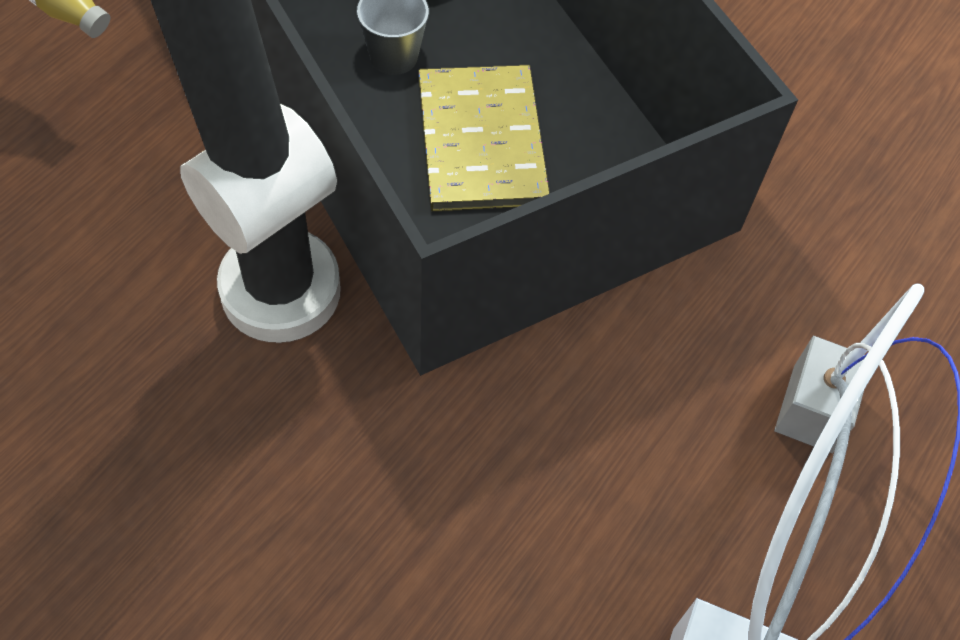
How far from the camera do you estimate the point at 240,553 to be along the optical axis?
1.06 metres

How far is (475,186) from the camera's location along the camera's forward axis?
1.26m

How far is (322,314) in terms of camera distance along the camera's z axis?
45.92 inches

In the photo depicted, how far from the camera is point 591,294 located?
1213 millimetres

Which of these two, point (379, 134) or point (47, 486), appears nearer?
point (47, 486)

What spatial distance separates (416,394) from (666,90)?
0.45 metres

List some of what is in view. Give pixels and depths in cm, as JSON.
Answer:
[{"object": "cup", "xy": [393, 21], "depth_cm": 136.2}]

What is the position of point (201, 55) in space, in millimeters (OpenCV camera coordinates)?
(-213, -202, 875)

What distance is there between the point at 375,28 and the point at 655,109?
34.4cm

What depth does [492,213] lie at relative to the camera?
1266 mm

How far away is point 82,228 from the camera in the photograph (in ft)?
4.04

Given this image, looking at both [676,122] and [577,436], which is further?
[676,122]

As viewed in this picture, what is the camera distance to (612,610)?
1.05 m

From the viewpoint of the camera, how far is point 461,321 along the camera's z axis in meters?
1.11

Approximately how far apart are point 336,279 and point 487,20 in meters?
0.43

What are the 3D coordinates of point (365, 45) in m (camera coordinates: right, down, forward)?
(-0.138, -0.331, 1.378)

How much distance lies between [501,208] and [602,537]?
0.39m
